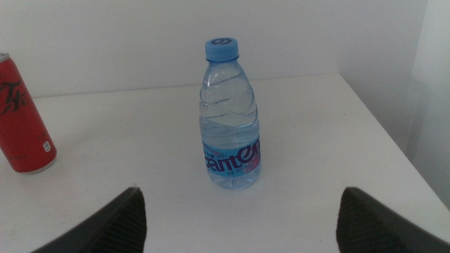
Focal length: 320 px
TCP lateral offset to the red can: Left: 261 millimetres.
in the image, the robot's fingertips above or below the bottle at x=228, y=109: Below.
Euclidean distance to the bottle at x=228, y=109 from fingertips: 204 millimetres.
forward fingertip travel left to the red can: 273 millimetres.
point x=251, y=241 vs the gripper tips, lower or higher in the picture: Lower.
